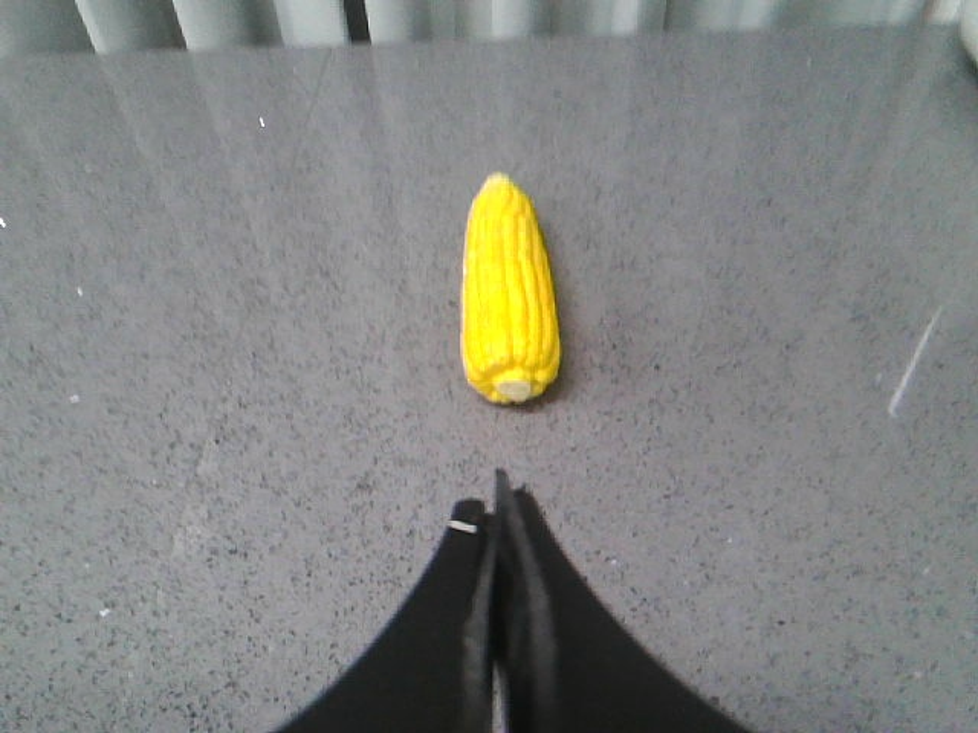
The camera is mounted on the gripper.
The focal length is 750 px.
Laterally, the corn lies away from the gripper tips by 8 millimeters right.
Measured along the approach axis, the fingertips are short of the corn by 255 millimeters.
